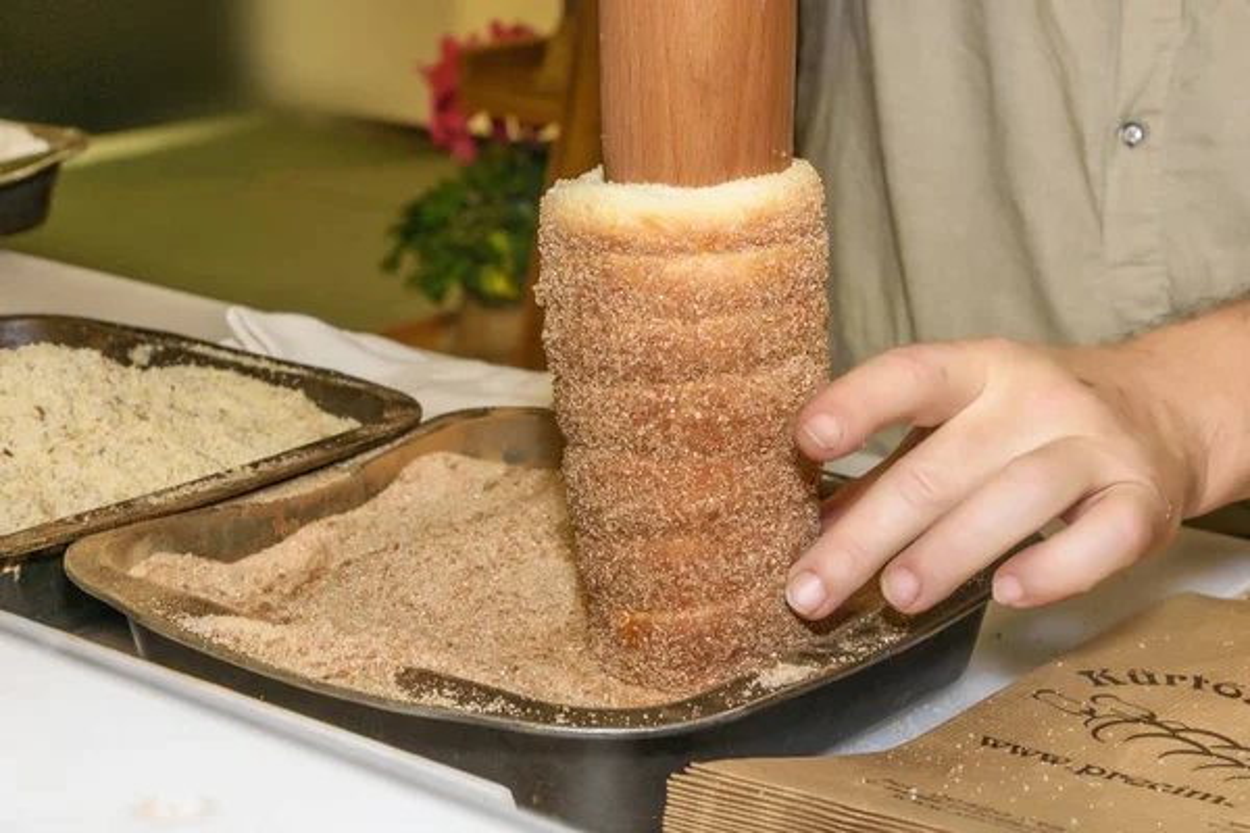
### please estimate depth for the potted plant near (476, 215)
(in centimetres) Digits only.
291.8

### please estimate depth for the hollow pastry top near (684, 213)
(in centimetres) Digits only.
92.5

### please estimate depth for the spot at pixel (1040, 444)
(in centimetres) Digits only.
96.3

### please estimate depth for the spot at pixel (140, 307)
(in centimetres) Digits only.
155.3

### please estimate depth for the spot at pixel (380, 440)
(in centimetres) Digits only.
117.8

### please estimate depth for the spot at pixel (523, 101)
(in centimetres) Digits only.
261.6

